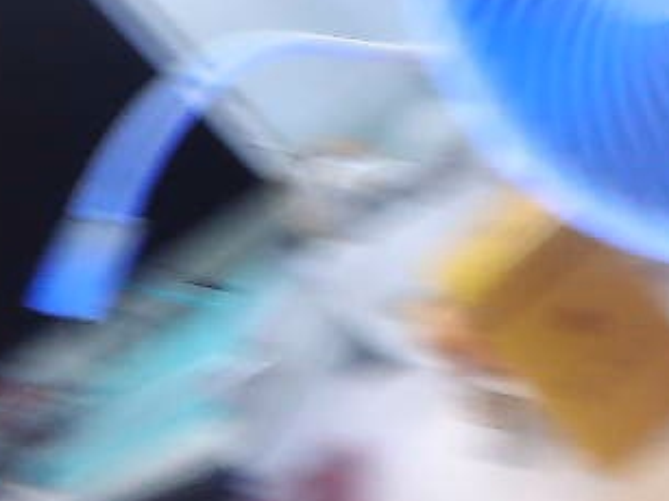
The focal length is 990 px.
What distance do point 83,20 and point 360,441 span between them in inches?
13.72

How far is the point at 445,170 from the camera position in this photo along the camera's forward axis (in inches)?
24.39

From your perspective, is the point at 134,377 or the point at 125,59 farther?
the point at 134,377

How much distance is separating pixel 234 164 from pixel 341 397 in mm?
218

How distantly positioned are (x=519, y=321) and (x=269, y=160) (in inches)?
10.88

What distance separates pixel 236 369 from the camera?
769 mm

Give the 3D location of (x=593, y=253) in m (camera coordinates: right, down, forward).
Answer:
(0.121, 0.002, 0.458)

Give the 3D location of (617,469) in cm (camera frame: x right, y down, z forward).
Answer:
(14.1, 10.9, 49.1)

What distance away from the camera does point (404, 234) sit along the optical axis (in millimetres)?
650

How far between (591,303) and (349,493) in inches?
10.13

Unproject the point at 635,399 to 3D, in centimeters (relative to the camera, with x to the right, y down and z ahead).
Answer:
(14.7, 7.3, 48.2)

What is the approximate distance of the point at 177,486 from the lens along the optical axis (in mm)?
776

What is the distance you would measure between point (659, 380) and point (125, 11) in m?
0.41

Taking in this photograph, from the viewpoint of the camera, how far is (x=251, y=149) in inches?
27.01

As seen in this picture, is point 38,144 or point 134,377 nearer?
point 38,144

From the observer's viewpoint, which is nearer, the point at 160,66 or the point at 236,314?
the point at 160,66

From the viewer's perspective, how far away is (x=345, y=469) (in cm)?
67.1

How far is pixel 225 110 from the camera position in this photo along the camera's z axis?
26.66 inches

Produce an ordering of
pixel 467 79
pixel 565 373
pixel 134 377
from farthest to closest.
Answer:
pixel 134 377, pixel 565 373, pixel 467 79

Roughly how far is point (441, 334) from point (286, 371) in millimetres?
268

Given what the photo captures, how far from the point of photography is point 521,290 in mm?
460

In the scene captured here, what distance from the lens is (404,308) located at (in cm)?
70.0

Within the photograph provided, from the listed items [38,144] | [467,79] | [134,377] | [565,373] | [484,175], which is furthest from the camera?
[134,377]
